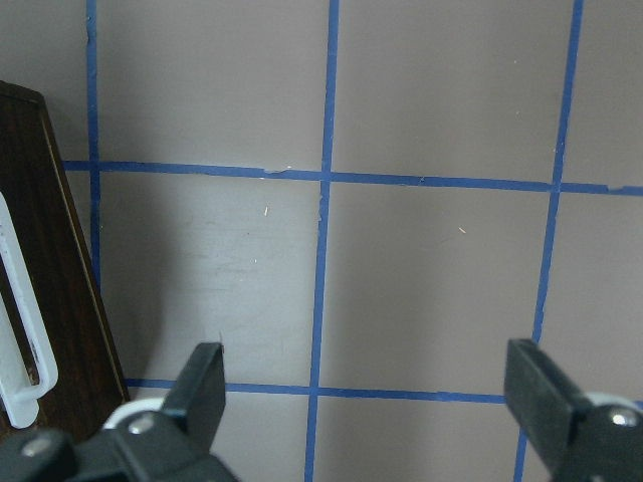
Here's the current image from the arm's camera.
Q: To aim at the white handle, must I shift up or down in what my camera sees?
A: Down
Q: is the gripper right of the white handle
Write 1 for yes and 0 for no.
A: 1
